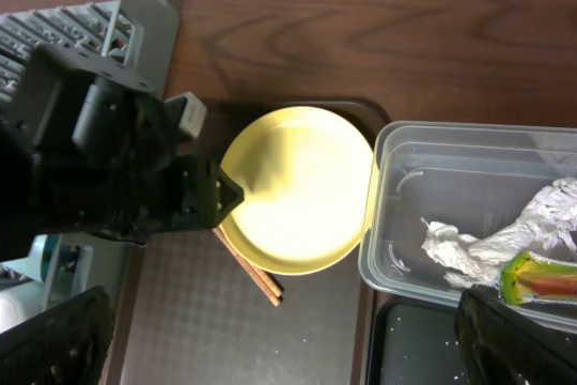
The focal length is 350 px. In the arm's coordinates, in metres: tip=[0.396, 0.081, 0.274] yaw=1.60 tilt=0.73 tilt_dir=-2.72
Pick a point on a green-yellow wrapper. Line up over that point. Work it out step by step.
Green-yellow wrapper: pixel (566, 280)
Spot straight below the gripper: (368, 286)
Error right in the image: about 0.157 m
Error up in the image: about 0.007 m
Image right, in the arm's axes = (cos(yaw), sin(yaw)) = (cos(1.60), sin(1.60)) = (-0.029, 1.000)
Image up, in the arm's axes = (-sin(yaw), cos(yaw)) = (-1.000, -0.029)
Move = error right * image right + error up * image up = 0.157 * (-0.029, 1.000) + 0.007 * (-1.000, -0.029) = (-0.012, 0.157) m
New position = tip + move = (0.396, 0.081) + (-0.012, 0.157) = (0.384, 0.238) m
Distance to move = sqrt((-0.012)^2 + 0.157^2) = 0.157 m
Lined up already (within 0.02 m)? 0.157 >= 0.02, so no
